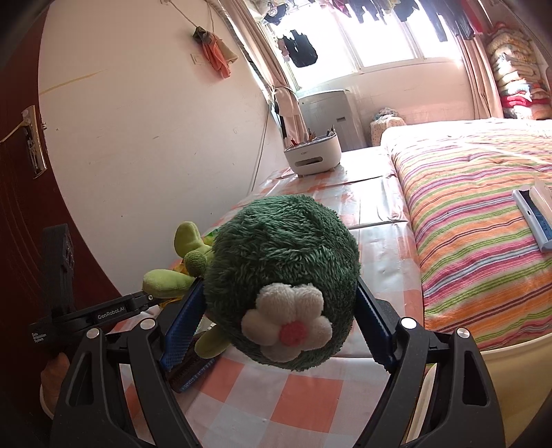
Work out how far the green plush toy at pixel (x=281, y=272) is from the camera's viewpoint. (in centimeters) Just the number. 7.4
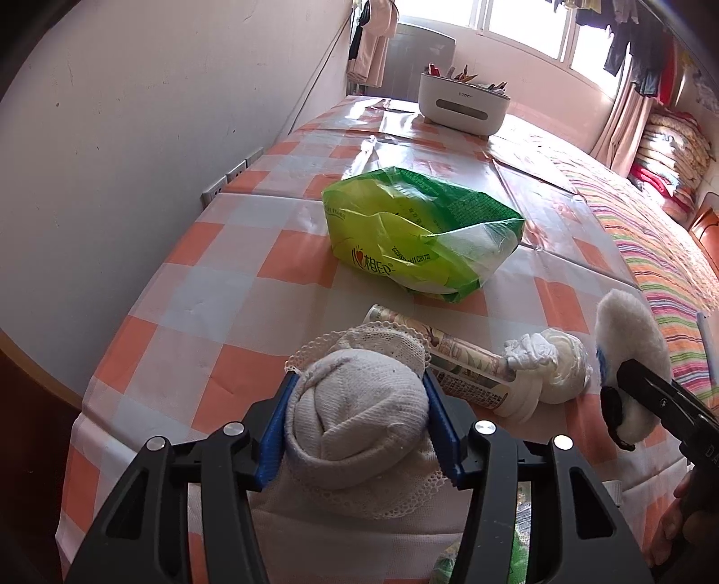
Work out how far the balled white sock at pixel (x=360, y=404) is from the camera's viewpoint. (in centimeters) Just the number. 8.5
